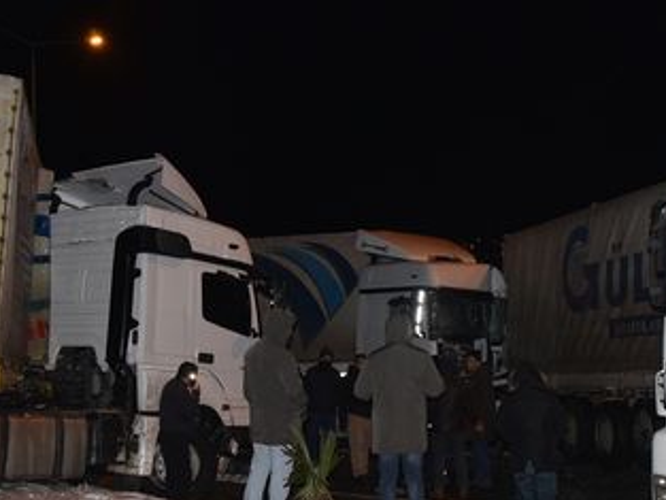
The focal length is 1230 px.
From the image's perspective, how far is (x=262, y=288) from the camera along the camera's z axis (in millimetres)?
15167

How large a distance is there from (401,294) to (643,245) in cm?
571

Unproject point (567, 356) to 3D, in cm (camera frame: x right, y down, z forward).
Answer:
(397, 181, 2062)

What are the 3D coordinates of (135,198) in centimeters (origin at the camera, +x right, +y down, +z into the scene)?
(-231, -60, 1468)

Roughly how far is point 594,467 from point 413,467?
1087 cm

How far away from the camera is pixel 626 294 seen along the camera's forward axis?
60.4 ft

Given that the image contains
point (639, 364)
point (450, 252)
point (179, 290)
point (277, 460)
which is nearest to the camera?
point (277, 460)

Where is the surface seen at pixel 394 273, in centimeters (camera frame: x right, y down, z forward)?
(114, 43, 2265)

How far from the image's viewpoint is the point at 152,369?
537 inches

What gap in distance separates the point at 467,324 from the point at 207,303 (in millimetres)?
8771

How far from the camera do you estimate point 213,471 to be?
46.2ft

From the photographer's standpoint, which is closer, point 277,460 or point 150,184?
point 277,460

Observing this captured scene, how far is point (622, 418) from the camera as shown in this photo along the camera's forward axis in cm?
1878

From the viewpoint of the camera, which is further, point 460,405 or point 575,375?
point 575,375

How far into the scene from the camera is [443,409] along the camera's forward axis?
14.3m

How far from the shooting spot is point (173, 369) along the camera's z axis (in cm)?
1388

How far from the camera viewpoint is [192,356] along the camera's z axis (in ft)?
46.3

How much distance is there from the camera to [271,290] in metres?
15.3

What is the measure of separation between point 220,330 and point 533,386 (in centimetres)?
528

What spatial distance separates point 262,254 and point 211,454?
1394 centimetres

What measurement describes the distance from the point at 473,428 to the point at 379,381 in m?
5.19

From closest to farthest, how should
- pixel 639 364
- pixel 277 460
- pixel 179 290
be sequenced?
1. pixel 277 460
2. pixel 179 290
3. pixel 639 364

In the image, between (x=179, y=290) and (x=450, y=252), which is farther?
(x=450, y=252)
